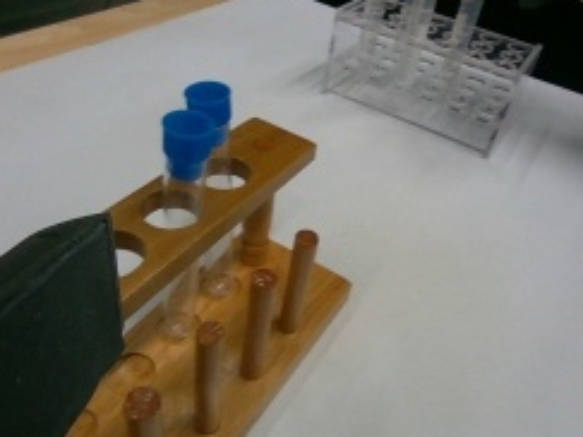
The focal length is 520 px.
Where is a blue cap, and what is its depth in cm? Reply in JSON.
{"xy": [190, 130], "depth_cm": 17.1}
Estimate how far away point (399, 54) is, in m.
0.45
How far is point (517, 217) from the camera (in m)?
0.36
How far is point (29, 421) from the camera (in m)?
0.07
